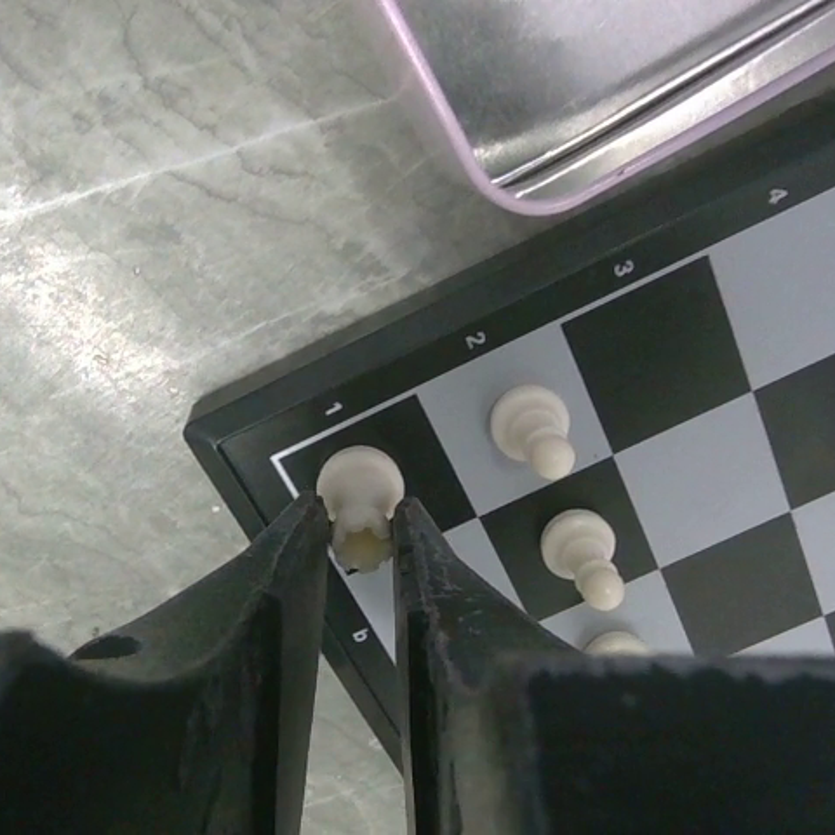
### What about the board @ x=818, y=329, within 13 cm of the jaw tips? Answer yes or no.
Yes.

